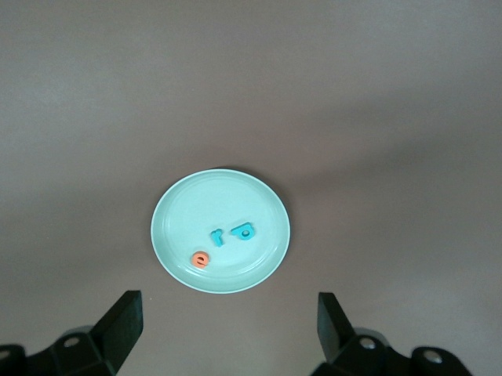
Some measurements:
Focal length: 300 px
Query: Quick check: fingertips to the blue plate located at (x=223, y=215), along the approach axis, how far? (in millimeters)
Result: Around 285 mm forward.
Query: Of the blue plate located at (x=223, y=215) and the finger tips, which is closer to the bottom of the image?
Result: The finger tips are nearer the bottom of the image than the blue plate located at (x=223, y=215).
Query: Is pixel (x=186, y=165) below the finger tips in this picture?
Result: No.
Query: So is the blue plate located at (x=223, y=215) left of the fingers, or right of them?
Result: I'd say left.
